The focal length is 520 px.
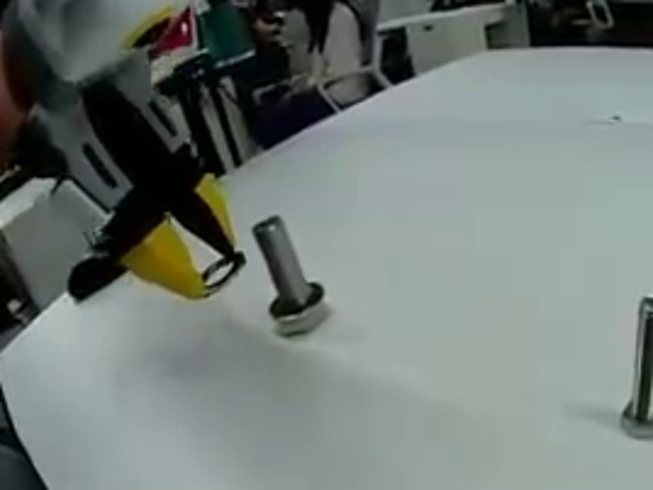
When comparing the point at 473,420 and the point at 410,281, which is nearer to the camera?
the point at 473,420

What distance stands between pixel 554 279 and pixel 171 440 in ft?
0.763

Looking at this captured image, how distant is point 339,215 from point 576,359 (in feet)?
0.906

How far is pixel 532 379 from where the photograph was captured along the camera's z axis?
0.687 ft

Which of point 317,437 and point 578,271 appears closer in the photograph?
point 317,437

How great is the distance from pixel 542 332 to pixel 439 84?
0.749m

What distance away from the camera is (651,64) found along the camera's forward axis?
73.5 cm

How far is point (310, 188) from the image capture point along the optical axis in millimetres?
554

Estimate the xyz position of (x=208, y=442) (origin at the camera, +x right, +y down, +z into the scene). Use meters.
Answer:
(-0.065, 0.097, 0.249)

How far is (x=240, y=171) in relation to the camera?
0.741 meters

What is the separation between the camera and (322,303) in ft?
1.002

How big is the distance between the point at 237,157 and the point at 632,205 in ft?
7.136

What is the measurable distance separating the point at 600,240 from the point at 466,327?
0.376 ft

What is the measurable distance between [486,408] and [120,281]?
437 millimetres

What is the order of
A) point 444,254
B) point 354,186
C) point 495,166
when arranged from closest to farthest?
point 444,254 < point 495,166 < point 354,186

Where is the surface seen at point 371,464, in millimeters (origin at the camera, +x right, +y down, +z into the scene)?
(17, 90, 199)

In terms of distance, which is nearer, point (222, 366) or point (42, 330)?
point (222, 366)

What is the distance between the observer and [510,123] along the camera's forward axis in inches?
22.10

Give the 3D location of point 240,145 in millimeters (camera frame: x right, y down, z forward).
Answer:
(-429, -491, 2463)

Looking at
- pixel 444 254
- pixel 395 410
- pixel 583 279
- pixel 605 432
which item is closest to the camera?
pixel 605 432

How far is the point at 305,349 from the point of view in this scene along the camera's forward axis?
11.47 inches

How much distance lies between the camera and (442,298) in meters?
0.290

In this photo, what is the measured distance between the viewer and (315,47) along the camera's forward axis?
8.557ft
